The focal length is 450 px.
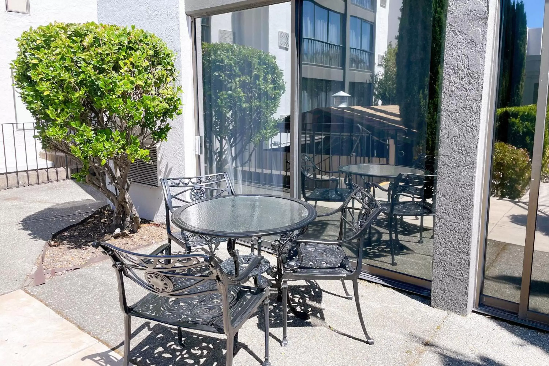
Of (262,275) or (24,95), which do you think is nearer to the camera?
(262,275)

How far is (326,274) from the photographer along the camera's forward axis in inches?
113

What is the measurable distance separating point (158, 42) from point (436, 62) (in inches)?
111

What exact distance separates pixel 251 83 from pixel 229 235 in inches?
93.4

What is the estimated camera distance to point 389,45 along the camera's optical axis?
3588 millimetres

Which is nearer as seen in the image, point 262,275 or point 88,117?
point 262,275

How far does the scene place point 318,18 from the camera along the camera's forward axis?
400 centimetres

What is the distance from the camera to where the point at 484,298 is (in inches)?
131

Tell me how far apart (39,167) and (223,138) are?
5.81 metres

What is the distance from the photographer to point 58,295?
368 centimetres

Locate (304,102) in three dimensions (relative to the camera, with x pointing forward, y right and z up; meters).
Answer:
(4.22, 0.28, 0.76)

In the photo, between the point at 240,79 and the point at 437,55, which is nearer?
the point at 437,55

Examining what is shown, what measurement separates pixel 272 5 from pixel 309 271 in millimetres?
2688

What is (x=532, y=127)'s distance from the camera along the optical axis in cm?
299

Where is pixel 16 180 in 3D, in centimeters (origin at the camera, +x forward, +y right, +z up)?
(820, -475, 4)

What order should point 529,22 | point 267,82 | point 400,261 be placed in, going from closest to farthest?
point 529,22
point 400,261
point 267,82

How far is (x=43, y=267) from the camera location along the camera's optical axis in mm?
4234

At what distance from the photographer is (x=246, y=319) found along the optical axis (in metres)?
2.35

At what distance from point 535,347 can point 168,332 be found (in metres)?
2.40

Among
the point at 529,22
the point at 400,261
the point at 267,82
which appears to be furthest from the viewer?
the point at 267,82

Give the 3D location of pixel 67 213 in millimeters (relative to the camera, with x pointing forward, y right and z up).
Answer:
(6402, -2970, -435)

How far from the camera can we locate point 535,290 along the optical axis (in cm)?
311

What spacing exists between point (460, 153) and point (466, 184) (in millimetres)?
215
